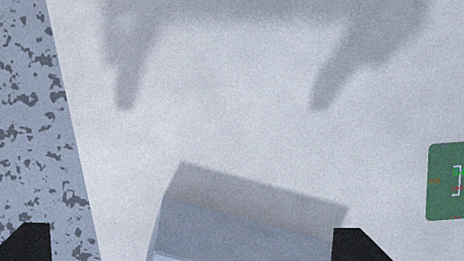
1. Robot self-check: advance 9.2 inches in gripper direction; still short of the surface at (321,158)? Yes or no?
no
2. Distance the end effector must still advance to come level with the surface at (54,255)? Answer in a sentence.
The remaining forward travel before the fingers are even with the surface at (54,255) is 9.1 centimetres.
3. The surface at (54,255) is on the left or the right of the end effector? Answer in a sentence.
To reach the surface at (54,255), the hand has to go left.
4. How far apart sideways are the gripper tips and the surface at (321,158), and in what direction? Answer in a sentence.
Lining my fingers up with the surface at (321,158) takes a sideways move of 8.5 centimetres right.
